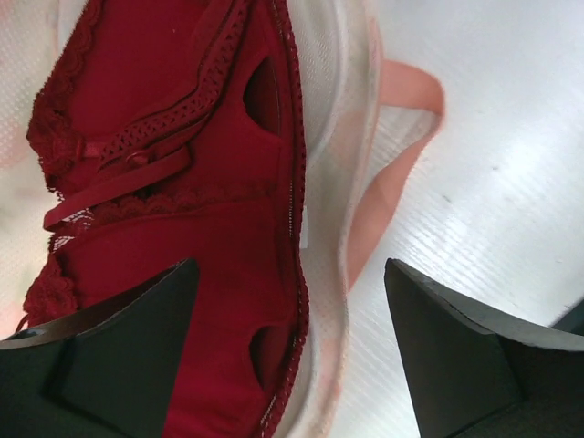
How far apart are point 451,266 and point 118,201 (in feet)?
0.557

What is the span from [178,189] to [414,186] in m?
0.118

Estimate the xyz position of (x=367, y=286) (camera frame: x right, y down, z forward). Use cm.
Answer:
(4.1, 3.5, 20.0)

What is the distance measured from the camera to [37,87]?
0.208 meters

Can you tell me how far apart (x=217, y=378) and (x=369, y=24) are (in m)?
0.189

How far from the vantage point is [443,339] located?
0.094 metres

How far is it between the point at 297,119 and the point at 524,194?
0.400 ft

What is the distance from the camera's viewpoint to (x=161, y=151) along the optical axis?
16.0cm

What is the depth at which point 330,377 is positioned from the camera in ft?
0.689

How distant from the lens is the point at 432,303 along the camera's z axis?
101 mm

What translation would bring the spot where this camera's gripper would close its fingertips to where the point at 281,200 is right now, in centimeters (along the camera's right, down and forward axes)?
(-0.4, -2.8, 0.9)

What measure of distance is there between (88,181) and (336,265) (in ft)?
0.433

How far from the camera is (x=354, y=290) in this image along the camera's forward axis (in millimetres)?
202

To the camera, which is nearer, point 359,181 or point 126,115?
point 126,115

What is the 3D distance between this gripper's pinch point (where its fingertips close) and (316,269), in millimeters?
55

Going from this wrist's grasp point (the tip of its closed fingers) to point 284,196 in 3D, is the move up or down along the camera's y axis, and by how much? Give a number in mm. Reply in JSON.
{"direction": "up", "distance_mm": 29}

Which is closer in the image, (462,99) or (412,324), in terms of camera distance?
(412,324)

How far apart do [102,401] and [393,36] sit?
18.7 cm

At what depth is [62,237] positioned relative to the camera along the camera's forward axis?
166 mm

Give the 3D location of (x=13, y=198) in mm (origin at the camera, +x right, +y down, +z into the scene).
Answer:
(-179, -17, 224)

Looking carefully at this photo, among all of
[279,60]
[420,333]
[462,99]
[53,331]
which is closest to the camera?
[53,331]

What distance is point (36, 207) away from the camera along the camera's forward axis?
8.78 inches

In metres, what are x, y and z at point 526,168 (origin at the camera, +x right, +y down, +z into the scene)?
(0.116, -0.028, 0.178)

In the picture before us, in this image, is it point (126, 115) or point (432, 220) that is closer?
point (126, 115)

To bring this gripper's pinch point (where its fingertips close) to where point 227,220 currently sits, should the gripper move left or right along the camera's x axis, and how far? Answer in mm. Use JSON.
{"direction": "left", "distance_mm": 28}

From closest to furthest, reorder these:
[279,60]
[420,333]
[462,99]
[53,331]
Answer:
[53,331] < [420,333] < [279,60] < [462,99]

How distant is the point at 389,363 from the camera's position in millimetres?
207
